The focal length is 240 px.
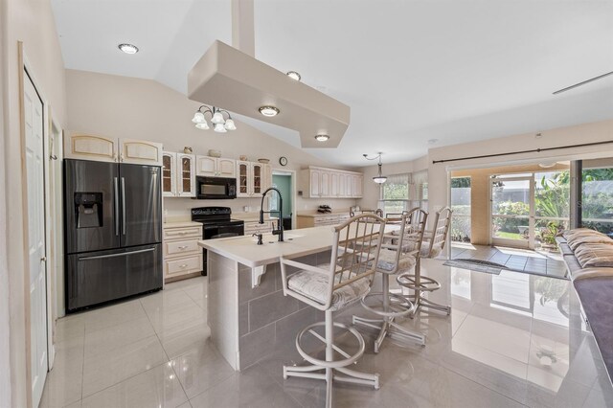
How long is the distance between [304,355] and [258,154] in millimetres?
4475

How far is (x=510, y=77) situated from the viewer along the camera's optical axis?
2768mm

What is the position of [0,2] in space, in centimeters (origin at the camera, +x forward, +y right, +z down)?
(100, -128, -84)

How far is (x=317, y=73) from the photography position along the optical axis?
3.06 m

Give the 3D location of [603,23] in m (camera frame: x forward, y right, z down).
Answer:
(2.00, 2.49, -1.51)

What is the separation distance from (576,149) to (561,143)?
0.21 meters

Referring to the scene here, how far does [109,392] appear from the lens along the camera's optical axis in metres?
1.61

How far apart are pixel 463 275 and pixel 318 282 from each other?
362 cm

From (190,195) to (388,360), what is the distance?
146 inches

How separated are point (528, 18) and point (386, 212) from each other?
5556 millimetres

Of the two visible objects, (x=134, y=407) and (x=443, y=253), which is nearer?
(x=134, y=407)

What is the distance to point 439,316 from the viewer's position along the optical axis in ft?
8.48

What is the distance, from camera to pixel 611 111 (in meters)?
3.33

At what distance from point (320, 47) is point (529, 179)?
6107mm

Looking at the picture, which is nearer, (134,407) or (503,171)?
(134,407)

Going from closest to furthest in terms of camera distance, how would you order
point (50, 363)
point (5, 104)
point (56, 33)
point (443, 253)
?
1. point (5, 104)
2. point (50, 363)
3. point (56, 33)
4. point (443, 253)

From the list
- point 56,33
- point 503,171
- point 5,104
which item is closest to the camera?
point 5,104

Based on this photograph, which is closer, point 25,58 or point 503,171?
point 25,58

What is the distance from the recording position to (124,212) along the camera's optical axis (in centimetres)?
300

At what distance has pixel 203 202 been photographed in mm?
4512

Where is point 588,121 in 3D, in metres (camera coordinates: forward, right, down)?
(3.62, 4.27, -1.25)

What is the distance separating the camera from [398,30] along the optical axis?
89.7 inches

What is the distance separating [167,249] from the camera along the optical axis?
3.60 m
